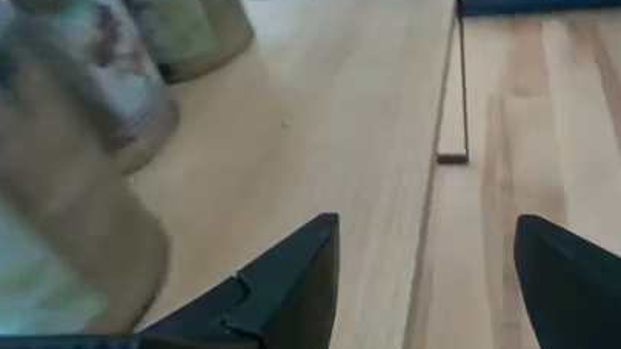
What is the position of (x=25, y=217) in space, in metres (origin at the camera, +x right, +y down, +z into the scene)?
(-0.068, 0.010, 0.132)

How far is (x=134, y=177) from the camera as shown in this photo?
0.221m

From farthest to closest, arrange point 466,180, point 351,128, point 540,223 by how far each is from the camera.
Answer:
point 466,180
point 351,128
point 540,223

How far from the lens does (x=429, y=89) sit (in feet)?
0.705

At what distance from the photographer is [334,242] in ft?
0.316

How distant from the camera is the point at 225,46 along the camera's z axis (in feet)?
0.883

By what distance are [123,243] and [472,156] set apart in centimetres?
28.8

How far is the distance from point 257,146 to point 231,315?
15.3cm

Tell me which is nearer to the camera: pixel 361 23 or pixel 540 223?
pixel 540 223

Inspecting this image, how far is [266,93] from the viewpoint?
0.244 meters

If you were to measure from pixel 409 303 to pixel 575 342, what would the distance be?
71 millimetres

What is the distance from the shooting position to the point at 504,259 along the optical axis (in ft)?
1.012

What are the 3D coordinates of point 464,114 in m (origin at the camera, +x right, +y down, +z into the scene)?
(0.133, -0.051, 0.413)

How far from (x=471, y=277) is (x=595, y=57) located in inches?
10.52

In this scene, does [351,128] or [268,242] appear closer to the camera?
[268,242]

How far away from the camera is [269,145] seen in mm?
214

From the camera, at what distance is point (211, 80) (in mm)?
264

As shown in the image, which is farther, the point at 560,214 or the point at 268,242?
the point at 560,214

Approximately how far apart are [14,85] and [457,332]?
0.247 m

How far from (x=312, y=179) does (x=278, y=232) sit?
2.6 cm

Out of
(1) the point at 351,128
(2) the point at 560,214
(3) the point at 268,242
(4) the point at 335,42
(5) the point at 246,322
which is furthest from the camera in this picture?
(2) the point at 560,214

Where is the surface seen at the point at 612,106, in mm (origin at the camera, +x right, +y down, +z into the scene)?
(250, -56, 378)

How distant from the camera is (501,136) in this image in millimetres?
386
